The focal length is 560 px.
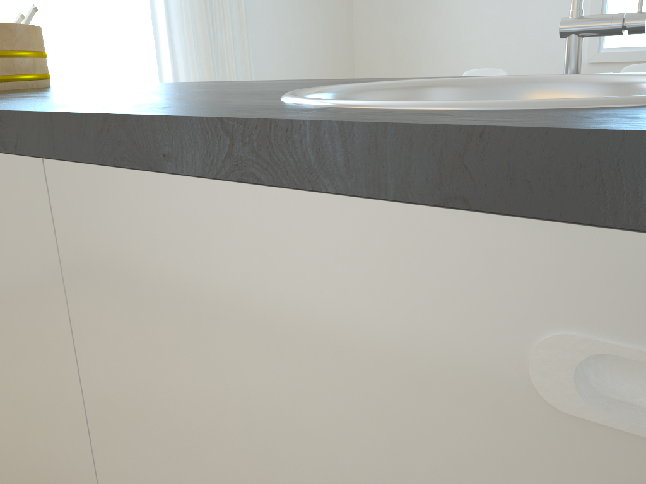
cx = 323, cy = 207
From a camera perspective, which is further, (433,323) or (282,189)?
(282,189)

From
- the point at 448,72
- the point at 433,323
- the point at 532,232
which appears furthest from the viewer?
the point at 448,72

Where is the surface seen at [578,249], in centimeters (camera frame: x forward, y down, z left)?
(24, 2, -11)

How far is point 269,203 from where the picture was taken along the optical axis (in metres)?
0.34

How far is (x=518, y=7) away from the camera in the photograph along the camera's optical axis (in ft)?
13.0

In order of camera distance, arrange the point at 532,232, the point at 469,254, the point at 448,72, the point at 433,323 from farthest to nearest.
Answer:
the point at 448,72 → the point at 433,323 → the point at 469,254 → the point at 532,232

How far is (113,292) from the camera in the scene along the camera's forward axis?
0.47 meters

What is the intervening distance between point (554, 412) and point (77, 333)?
0.43 metres

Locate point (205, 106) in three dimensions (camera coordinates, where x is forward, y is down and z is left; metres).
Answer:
(0.45, -0.08, 0.09)

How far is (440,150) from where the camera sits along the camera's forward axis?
0.27 meters

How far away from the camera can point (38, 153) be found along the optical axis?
1.61 ft

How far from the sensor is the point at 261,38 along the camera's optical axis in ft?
12.8

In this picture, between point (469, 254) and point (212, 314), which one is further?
point (212, 314)

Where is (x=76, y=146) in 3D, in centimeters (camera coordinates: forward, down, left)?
(45, -5, 20)

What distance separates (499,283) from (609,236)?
0.05m

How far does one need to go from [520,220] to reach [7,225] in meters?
0.51

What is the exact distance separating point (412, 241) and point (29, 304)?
453mm

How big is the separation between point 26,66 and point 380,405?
3.95ft

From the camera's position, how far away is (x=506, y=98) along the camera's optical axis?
2.22ft

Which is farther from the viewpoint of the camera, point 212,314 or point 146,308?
point 146,308

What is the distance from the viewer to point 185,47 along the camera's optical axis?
3227 millimetres

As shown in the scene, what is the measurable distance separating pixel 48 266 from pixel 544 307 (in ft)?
1.48

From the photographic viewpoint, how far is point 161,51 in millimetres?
3169
